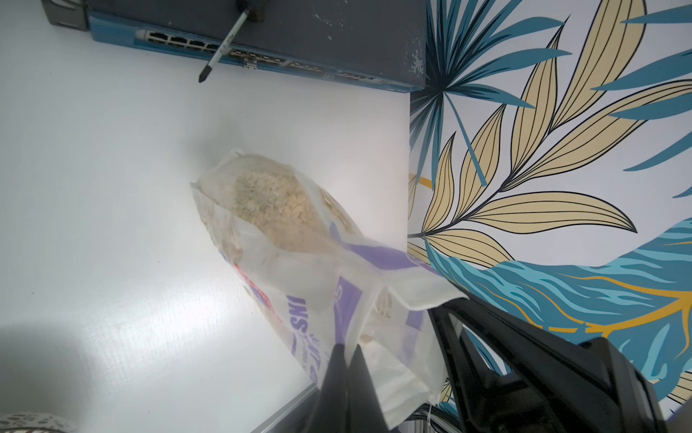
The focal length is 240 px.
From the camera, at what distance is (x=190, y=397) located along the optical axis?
0.276 meters

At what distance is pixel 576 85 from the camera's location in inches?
13.86

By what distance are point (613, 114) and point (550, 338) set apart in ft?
1.282

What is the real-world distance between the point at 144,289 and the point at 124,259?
33 millimetres

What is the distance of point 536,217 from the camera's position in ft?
1.354

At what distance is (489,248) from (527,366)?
42.6 cm

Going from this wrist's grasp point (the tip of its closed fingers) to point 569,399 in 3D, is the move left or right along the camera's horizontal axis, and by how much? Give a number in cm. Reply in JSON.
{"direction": "right", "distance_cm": 8.9}

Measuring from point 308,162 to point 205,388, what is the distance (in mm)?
293

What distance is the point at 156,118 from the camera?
0.226 m

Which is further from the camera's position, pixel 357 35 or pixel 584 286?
pixel 584 286

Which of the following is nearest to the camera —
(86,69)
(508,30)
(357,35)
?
(86,69)

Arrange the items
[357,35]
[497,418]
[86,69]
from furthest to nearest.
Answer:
1. [357,35]
2. [86,69]
3. [497,418]

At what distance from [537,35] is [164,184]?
547mm

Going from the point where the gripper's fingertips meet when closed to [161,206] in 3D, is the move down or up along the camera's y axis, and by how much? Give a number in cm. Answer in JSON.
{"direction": "up", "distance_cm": 5.8}

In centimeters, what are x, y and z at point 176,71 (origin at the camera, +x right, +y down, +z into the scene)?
(-16.2, -12.9, 23.2)

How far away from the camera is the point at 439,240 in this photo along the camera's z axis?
558mm

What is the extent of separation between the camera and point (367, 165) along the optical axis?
433 mm

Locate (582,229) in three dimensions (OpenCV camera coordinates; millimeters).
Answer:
(366, 21, 374)

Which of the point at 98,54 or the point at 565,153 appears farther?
the point at 565,153

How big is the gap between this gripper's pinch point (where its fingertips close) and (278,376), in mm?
328

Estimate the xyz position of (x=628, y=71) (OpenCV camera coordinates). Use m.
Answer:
(0.371, -0.176, 0.316)

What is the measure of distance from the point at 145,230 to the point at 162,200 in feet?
0.099

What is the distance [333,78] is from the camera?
34.4 centimetres

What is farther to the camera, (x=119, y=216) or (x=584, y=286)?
(x=584, y=286)

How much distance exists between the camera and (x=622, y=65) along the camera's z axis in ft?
1.045

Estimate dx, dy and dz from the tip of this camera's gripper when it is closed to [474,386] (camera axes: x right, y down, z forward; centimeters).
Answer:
(7.2, 3.8, 3.9)

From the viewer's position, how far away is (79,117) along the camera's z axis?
0.633 feet
